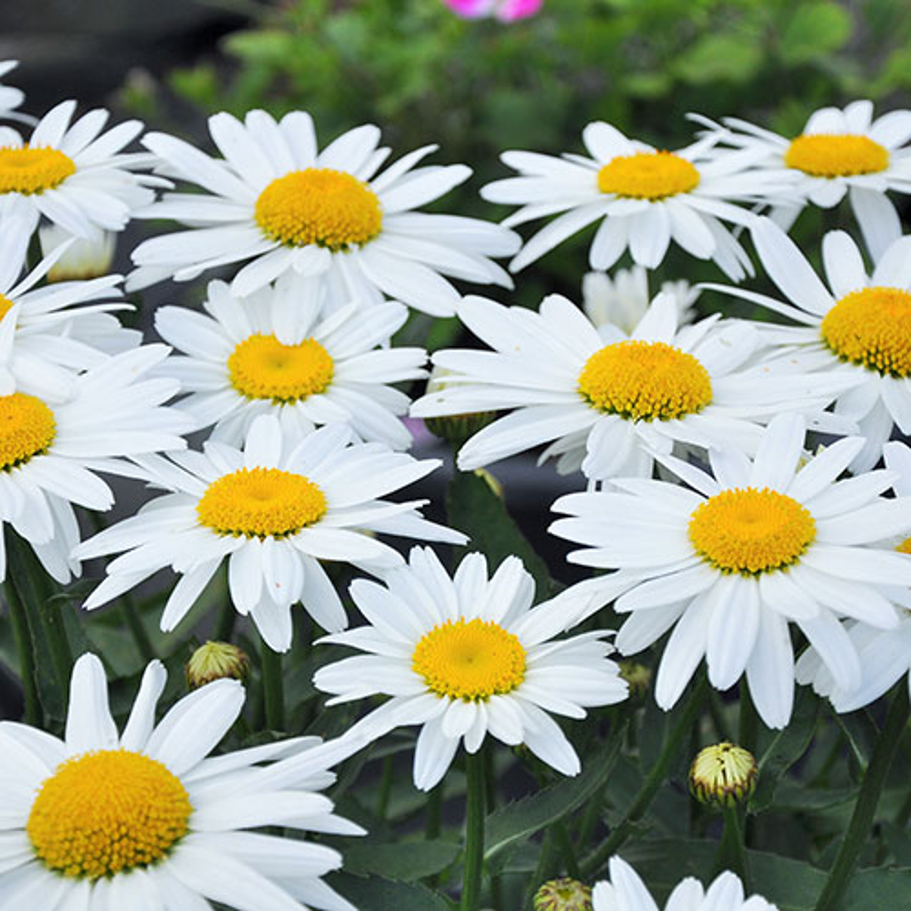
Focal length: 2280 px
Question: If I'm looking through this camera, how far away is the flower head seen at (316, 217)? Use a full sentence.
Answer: The camera depth at the flower head seen at (316, 217) is 0.492 m.

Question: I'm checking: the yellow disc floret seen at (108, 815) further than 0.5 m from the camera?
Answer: No

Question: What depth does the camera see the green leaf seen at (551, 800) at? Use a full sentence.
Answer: The camera sees the green leaf seen at (551, 800) at a depth of 0.421 m.

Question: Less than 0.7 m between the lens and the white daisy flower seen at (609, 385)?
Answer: Yes

